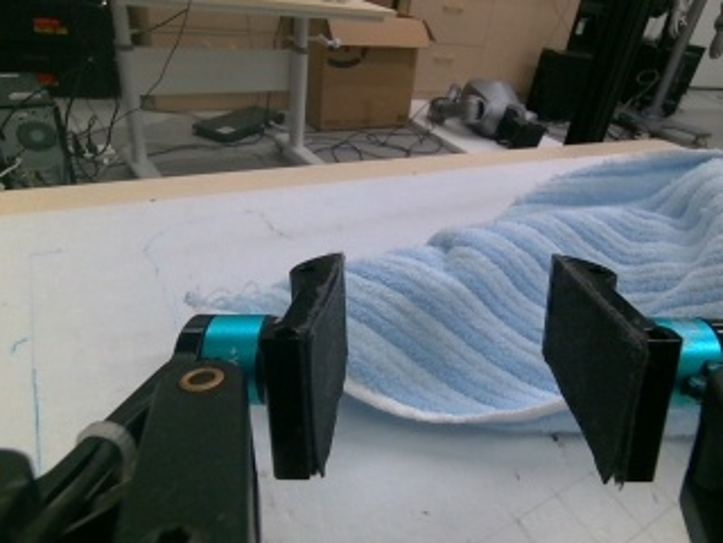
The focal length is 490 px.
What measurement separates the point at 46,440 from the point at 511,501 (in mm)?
160

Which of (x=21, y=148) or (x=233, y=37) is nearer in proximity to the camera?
(x=21, y=148)

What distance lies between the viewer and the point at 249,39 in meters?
1.93

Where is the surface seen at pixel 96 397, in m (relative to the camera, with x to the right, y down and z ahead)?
(-0.098, 0.047, 0.189)

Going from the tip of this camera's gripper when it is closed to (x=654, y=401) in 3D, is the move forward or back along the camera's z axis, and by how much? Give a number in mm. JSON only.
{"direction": "back", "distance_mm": 44}

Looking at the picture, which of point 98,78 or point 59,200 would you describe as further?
point 98,78

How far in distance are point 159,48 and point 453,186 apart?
5.086 feet

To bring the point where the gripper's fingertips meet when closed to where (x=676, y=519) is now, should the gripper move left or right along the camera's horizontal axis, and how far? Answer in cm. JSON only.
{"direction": "right", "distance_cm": 9.3}

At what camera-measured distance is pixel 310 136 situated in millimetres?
2271

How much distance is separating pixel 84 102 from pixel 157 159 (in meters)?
0.56

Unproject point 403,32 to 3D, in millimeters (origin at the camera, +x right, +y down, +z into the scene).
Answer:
(197, -1112, 2272)

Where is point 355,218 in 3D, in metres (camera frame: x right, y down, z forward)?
(-0.003, -0.035, 0.329)

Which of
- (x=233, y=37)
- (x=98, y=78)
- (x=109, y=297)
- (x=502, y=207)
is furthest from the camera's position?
(x=98, y=78)

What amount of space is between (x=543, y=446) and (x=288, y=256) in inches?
6.52

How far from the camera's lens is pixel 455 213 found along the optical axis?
1.156ft

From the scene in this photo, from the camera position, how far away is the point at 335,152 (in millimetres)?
2144

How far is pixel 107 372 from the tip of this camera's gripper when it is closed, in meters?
0.15

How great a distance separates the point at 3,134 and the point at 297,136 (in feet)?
3.12

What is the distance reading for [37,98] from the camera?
1.35 metres

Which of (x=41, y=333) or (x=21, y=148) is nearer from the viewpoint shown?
(x=41, y=333)

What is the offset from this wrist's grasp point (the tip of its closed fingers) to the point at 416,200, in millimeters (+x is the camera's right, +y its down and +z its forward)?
(23, -60, 252)

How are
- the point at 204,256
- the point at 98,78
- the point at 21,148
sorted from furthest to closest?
the point at 98,78 > the point at 21,148 > the point at 204,256

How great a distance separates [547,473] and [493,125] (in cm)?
245.3

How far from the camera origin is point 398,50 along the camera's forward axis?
2.31 meters

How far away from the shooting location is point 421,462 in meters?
0.18

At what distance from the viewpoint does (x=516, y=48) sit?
2892mm

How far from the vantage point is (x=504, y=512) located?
0.16 meters
